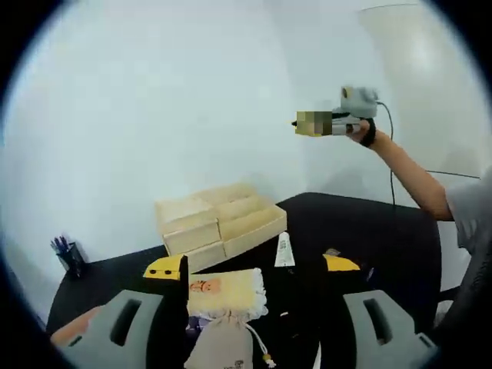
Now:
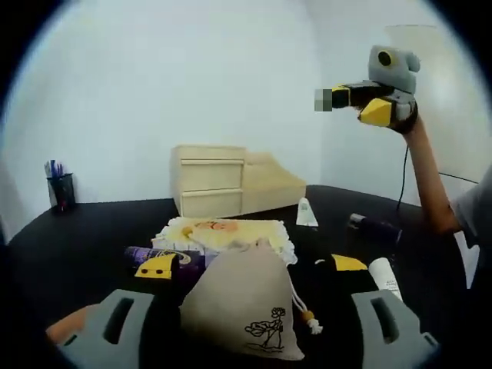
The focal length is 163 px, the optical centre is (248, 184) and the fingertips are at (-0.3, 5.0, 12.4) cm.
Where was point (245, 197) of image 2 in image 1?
[227, 245]
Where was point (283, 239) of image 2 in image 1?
[258, 294]
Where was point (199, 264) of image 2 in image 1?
[195, 327]
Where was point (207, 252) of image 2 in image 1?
[201, 316]
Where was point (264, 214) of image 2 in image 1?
[247, 258]
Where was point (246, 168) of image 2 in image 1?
[225, 211]
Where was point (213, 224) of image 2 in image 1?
[202, 285]
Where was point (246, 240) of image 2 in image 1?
[228, 301]
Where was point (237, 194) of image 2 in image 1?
[219, 245]
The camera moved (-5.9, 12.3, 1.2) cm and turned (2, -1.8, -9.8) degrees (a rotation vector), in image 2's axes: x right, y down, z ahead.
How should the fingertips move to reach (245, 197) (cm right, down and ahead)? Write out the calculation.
Match in image 1: (227, 245)
Lens distortion: too large to triangulate
Estimated depth ~ 35.5 cm
Right of the camera = (x - centre x) * depth / focal length = (245 - 248) * 35.5 / 163 = -0.7 cm
Down from the camera = (y - centre y) * depth / focal length = (197 - 184) * 35.5 / 163 = 2.8 cm
Offset = (right, down, depth) - fingertips = (-0.7, 2.8, 35.5) - (-0.3, 5.0, 12.4) = (-0.4, -2.2, 23.1) cm
Is that point where the fingertips would close? no
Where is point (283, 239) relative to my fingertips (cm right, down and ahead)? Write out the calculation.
Match in image 1: (258, 294)
Lens distortion: too large to triangulate
Estimated depth ~ 21.7 cm
Right of the camera ~ 4.9 cm
Down from the camera ~ 7.8 cm
Offset = (right, down, depth) - fingertips = (4.9, 7.8, 21.7) - (-0.3, 5.0, 12.4) = (5.2, 2.8, 9.3) cm
Is that point where the fingertips would close? no
